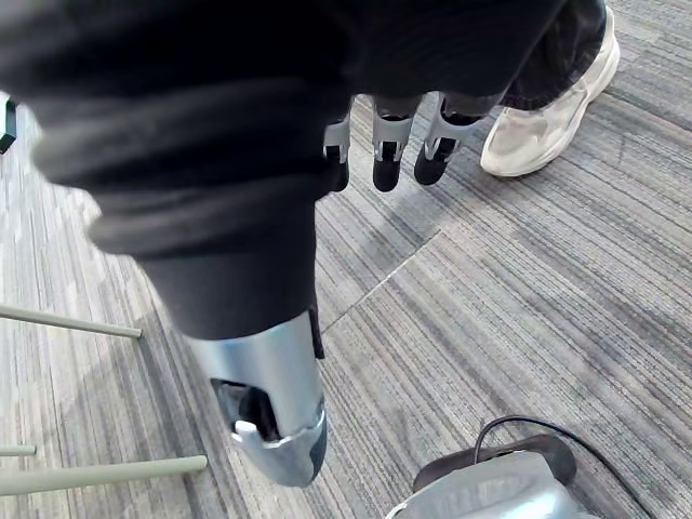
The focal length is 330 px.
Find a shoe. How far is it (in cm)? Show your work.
Pixel: (524, 140)
Edges: (490, 172), (618, 46)
Apparent size = sqrt((618 - 490)^2 + (172 - 46)^2) = 180 px
Physical size: about 27.1 cm
Depth = focal length * physical size / apparent size = 330 * 27.1 / 180 = 49.7 cm
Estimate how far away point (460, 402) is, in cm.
44.5
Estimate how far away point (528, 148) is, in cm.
51.7
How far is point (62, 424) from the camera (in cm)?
79.4
